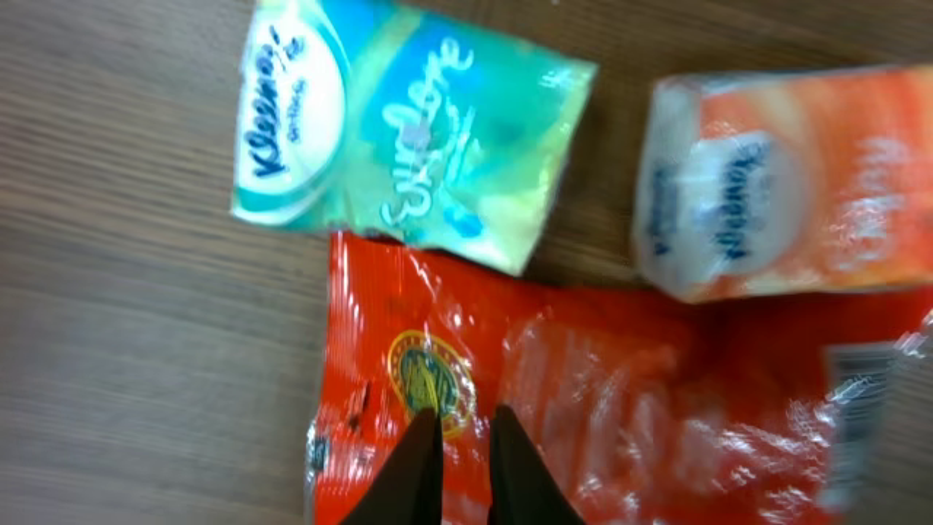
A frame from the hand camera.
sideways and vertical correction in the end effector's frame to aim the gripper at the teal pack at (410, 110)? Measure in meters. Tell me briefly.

Shift 0.012 m to the left and 0.056 m up.

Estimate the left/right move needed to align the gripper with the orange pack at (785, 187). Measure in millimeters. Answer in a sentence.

The left/right gap between the gripper fingers and the orange pack at (785, 187) measures 76 mm to the right.

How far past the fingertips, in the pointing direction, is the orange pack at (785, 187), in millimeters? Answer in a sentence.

The gripper's remaining advance to be level with the orange pack at (785, 187) is 38 mm.

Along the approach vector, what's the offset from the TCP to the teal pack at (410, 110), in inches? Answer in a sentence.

To be level with the teal pack at (410, 110), the gripper must still advance 1.6 in.

